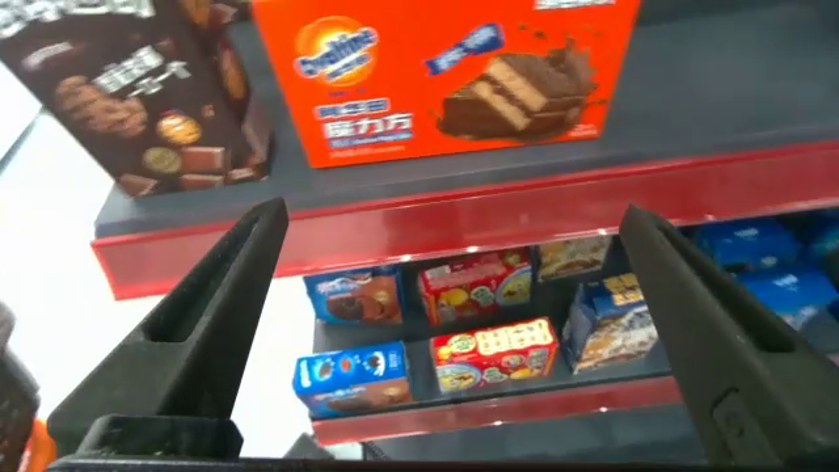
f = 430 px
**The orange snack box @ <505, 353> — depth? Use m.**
0.417 metres

